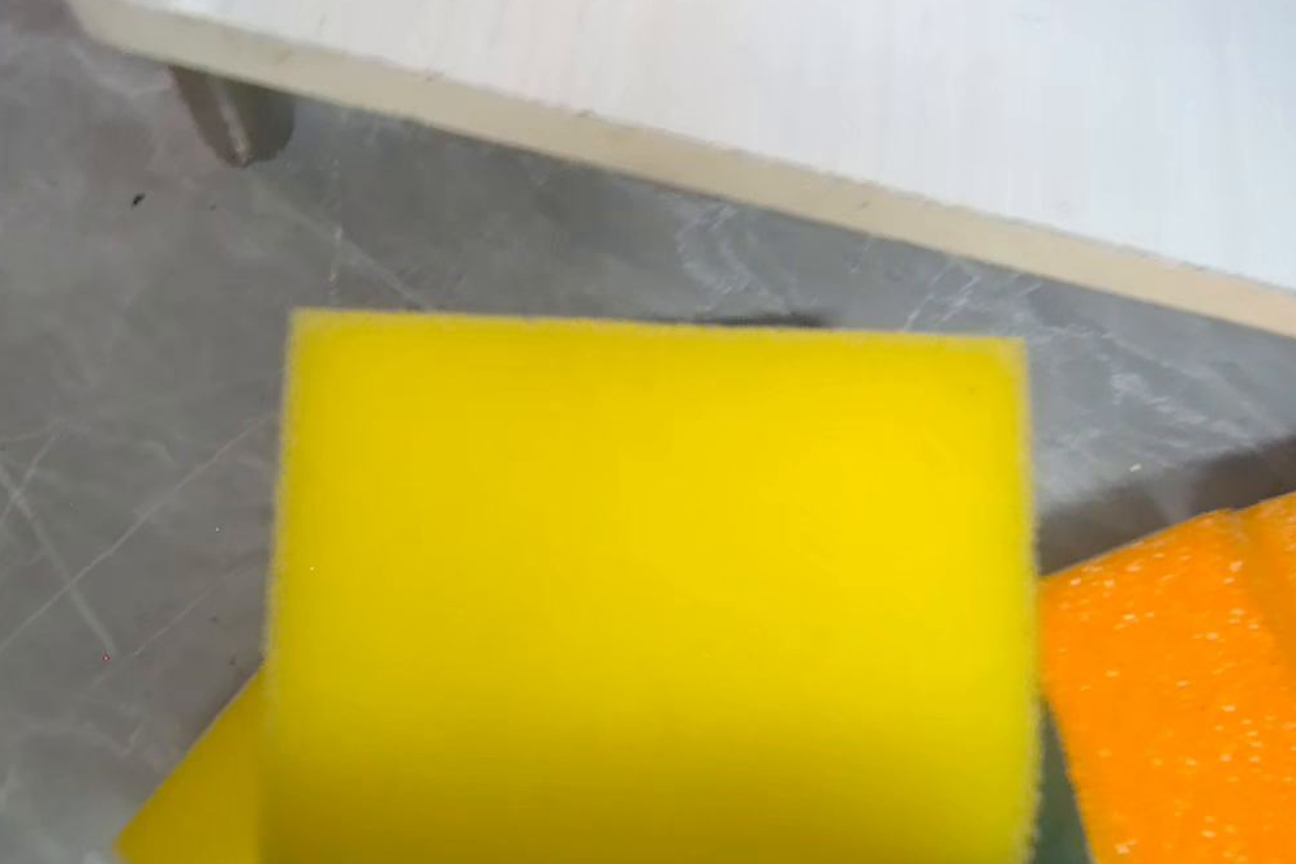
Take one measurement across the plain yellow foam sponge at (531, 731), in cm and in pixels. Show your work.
True size ~ 6.8 cm
Edges: (261, 731), (1034, 731)
Apparent size = 1034 - 261 = 773 px
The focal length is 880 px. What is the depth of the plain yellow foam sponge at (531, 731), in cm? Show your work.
Distance = focal length * true size / apparent size = 880 * 6.8 / 773 = 7.7 cm
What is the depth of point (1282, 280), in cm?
19.1
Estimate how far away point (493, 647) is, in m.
0.07
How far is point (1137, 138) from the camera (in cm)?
19.8
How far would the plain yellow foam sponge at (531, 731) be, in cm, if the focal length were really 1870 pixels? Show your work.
Distance = focal length * true size / apparent size = 1870 * 6.8 / 773 = 16.5 cm
